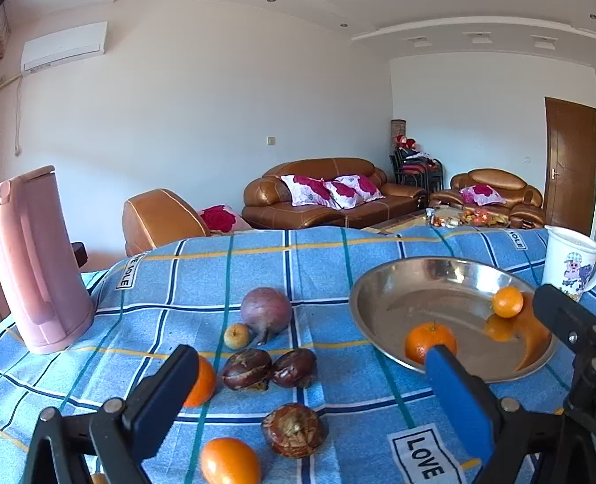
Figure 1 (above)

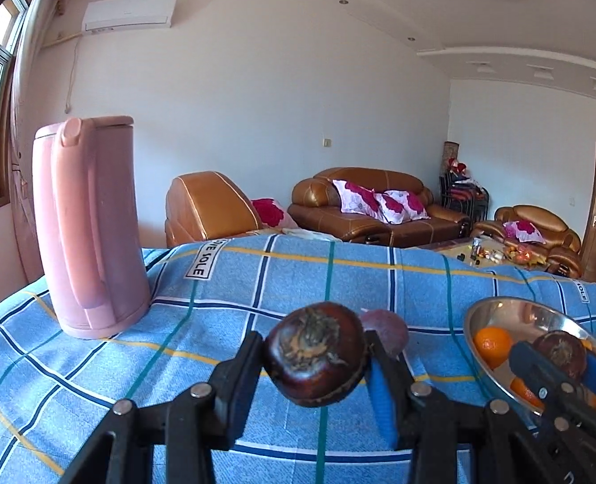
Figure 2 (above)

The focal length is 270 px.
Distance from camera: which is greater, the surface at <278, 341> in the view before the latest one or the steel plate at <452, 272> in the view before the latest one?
The steel plate at <452, 272> in the view before the latest one
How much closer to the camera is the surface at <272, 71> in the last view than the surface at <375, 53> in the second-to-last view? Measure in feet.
4 feet
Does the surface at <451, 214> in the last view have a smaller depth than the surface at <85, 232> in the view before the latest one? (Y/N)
N
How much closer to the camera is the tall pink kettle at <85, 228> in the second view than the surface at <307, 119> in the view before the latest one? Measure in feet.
10 feet
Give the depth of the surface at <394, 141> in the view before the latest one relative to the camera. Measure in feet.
About 13 feet
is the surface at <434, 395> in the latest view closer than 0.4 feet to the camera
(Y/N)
Y
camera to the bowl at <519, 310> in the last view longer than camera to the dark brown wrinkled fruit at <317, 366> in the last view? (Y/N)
Y
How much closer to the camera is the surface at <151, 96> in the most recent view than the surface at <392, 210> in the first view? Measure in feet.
3 feet
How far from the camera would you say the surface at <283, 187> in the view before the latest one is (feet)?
About 8 feet
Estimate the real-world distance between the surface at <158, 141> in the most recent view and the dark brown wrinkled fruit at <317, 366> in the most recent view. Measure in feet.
About 8 feet
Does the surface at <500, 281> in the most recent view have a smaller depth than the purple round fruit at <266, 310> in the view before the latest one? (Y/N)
N
